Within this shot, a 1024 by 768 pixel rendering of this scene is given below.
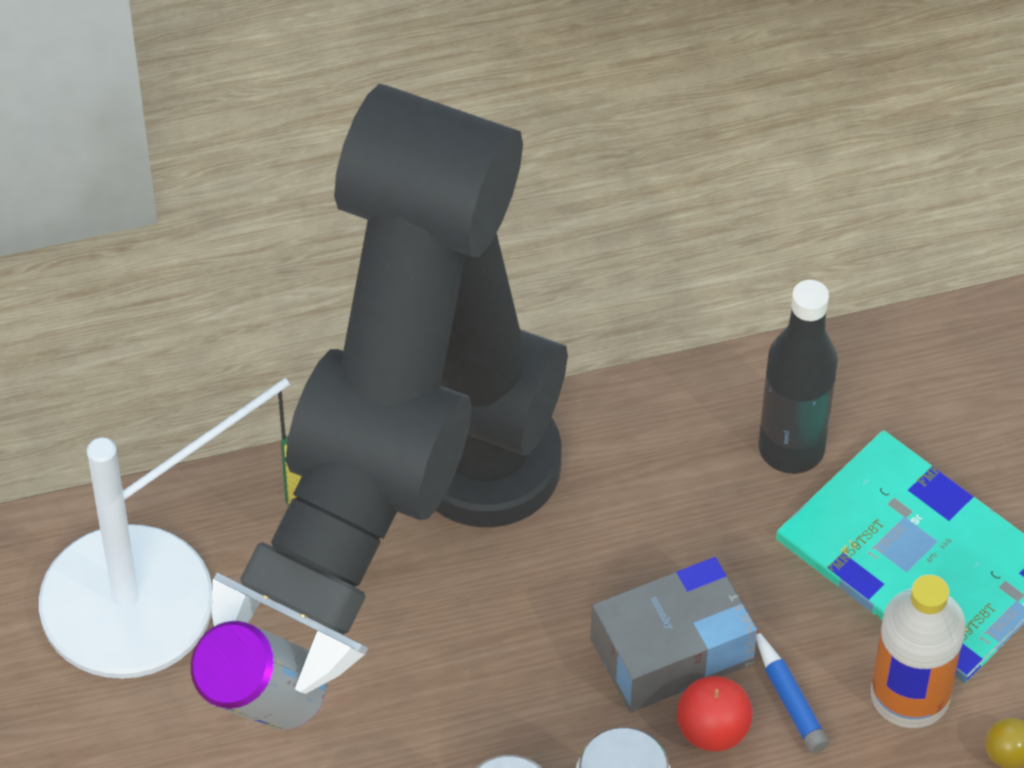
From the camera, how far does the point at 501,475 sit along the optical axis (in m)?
3.15

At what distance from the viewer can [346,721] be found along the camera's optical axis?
3054mm

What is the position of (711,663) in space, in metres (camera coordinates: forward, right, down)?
(3.052, 0.169, 0.237)

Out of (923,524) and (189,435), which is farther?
(189,435)

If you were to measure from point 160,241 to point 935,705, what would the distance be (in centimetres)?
152.6

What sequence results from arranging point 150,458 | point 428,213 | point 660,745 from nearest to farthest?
1. point 428,213
2. point 660,745
3. point 150,458

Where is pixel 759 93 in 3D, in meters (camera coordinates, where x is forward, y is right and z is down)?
(4.400, 0.302, -0.355)

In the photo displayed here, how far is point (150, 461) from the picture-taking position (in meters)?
4.09

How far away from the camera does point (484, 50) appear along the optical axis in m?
4.44

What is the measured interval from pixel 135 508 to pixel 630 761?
54.2 centimetres

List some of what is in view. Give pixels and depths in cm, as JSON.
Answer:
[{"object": "box", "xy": [672, 634], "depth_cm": 303.5}, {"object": "can", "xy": [253, 675], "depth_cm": 265.6}]

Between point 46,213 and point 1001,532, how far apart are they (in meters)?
1.48

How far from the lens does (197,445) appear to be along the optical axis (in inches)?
117.44

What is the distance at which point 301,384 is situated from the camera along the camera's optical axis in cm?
415.6

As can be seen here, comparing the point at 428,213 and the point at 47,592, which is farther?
the point at 47,592

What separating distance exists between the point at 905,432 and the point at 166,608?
0.68m

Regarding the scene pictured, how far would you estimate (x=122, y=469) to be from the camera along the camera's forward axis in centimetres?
408.9

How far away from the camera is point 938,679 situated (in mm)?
2990
